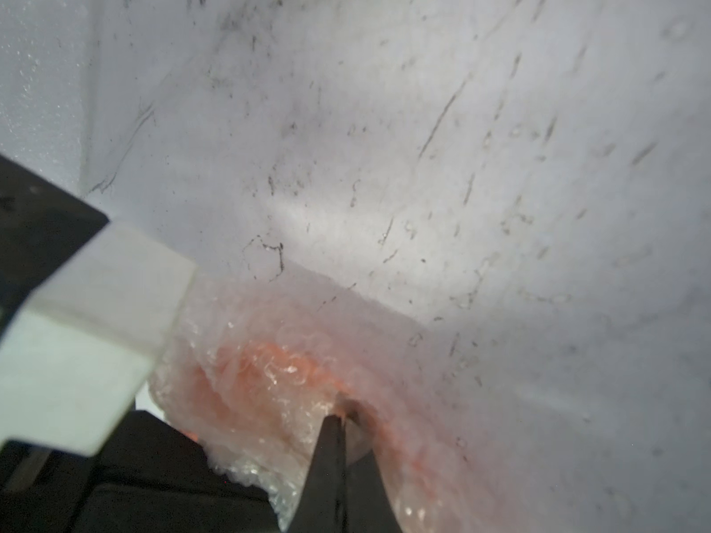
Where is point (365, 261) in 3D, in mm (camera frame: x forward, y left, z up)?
(101, -3, 2)

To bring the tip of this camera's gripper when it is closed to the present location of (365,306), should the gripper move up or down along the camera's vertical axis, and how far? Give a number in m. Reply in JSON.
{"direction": "up", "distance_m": 0.037}

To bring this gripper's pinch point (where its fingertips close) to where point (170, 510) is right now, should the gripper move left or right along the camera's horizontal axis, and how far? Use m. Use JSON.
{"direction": "left", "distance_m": 0.052}

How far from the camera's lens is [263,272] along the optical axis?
0.13 meters

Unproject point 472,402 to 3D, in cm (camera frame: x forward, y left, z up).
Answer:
(9.1, -3.4, -3.8)

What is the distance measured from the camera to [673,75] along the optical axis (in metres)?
0.06

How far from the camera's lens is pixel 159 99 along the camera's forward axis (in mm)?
148

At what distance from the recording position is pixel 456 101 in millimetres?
80

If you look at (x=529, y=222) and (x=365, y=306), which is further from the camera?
(x=365, y=306)

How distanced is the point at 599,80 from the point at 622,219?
2.8 centimetres

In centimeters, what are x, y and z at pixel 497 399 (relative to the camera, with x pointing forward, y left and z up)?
(8.7, -4.0, -3.5)

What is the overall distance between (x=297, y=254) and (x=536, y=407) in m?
0.09

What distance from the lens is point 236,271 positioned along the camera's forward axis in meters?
0.14

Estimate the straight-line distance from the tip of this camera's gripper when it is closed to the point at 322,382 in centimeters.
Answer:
1.7

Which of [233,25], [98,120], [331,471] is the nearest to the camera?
[331,471]

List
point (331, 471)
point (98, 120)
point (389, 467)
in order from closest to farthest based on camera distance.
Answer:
1. point (331, 471)
2. point (389, 467)
3. point (98, 120)

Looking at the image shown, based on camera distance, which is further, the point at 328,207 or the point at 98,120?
the point at 98,120

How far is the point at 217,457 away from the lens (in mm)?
106

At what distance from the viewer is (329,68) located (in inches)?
3.83

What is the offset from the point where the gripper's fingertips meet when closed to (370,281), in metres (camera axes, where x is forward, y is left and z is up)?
(0.006, -0.009, 0.045)

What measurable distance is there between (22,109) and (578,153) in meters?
0.42

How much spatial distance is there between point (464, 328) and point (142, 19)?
0.670ft

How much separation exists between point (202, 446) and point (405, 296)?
9.0cm

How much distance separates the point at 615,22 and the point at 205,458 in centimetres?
16.0

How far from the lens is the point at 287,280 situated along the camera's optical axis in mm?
120

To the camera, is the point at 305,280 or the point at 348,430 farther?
the point at 305,280

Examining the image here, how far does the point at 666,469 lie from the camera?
0.07 meters
